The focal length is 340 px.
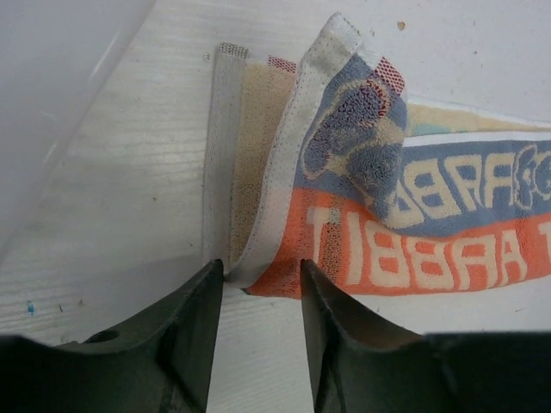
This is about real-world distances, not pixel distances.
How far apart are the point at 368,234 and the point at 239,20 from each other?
133 mm

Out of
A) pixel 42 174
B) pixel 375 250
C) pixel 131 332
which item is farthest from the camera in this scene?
pixel 375 250

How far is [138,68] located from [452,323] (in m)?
0.262

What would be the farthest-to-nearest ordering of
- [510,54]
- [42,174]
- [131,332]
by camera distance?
[510,54], [42,174], [131,332]

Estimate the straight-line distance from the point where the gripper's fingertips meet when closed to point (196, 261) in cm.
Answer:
3.8

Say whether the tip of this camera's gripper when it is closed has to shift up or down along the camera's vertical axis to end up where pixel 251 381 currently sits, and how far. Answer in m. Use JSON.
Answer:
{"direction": "down", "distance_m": 0.070}

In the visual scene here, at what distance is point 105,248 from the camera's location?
5.85 inches

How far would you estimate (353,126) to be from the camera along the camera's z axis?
158 millimetres

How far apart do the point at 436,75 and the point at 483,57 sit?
0.169 feet

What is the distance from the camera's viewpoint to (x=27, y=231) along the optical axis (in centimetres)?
13.6

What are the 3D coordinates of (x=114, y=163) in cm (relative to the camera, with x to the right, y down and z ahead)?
(-7.4, -2.0, 14.8)

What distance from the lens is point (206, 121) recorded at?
6.41 inches

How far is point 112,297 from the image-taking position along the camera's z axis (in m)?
0.151

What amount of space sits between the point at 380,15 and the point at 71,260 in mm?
214

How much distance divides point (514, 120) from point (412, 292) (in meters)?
0.166

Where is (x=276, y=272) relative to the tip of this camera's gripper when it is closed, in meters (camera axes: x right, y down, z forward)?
(0.006, 0.006, 0.016)

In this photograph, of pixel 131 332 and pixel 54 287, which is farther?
pixel 54 287

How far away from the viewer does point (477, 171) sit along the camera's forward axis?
245 mm

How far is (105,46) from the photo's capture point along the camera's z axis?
14.3cm

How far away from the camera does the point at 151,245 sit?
0.157 metres

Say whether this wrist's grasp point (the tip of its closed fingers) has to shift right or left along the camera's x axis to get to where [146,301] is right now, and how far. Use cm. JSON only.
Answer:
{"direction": "left", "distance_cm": 5.5}

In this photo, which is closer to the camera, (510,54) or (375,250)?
(375,250)

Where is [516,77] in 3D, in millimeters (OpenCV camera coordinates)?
(185, -104, 260)

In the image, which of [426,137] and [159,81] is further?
[426,137]

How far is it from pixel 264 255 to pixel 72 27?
0.125m

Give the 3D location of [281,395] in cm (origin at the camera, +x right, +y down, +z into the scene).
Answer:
(0.0, 10.7, 19.2)

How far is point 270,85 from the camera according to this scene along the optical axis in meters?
0.175
